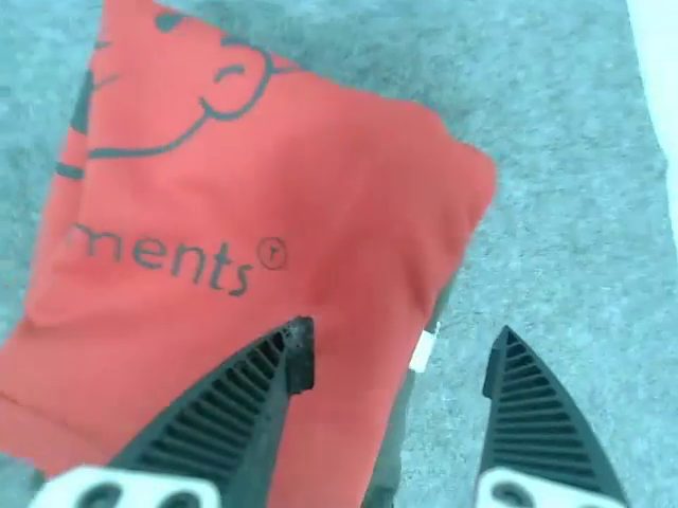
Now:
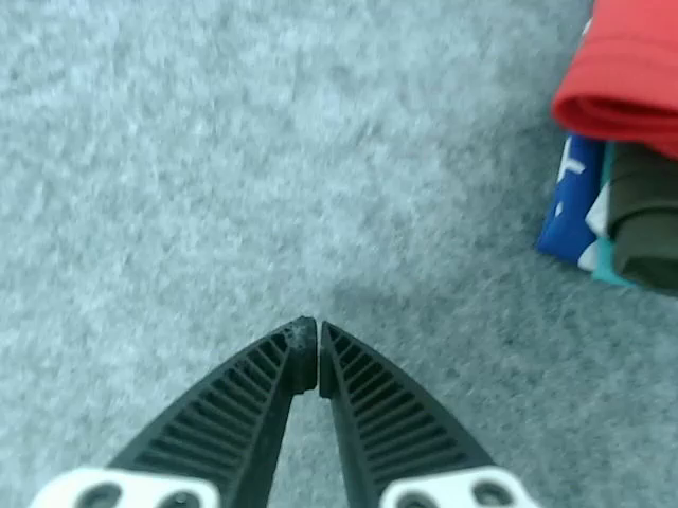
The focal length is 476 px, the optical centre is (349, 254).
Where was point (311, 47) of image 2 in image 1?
out of view
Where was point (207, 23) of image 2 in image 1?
out of view
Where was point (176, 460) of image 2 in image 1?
on the gripper
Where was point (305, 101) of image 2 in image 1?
out of view
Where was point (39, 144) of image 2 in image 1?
out of view
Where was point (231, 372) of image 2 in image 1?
on the gripper
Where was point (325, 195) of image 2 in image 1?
out of view
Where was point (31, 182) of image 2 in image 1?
out of view
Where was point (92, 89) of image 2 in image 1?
out of view
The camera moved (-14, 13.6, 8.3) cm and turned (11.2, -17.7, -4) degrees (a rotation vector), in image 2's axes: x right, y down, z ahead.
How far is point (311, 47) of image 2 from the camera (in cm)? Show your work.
Match in image 1: out of view, so can't triangulate
Depth by eye: about 17.1 cm
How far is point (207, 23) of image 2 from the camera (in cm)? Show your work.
Match in image 1: out of view, so can't triangulate
Depth by eye: about 17.4 cm
